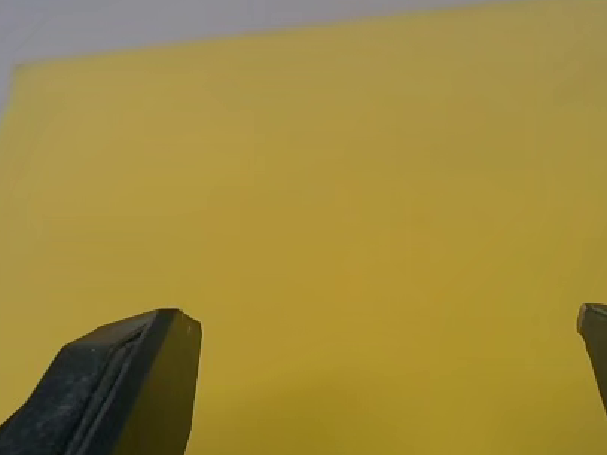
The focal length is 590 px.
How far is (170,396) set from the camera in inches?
3.10

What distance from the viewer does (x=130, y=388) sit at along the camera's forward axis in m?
0.067

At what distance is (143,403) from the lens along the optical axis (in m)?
0.068

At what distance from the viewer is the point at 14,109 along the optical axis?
0.983 ft

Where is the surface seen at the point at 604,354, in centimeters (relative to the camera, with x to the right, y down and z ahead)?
(4.7, 2.0, 8.7)

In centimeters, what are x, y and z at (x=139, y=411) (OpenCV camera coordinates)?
(-1.9, 2.1, 6.6)

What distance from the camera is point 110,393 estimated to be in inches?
2.58

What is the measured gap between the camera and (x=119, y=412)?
2.49 inches

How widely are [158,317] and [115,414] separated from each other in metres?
0.021

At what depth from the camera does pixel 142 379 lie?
6.9 cm

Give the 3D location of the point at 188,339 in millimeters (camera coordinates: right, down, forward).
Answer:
(-18, 17, 90)

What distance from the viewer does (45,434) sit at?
0.199 feet

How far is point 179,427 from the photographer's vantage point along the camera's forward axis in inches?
3.27
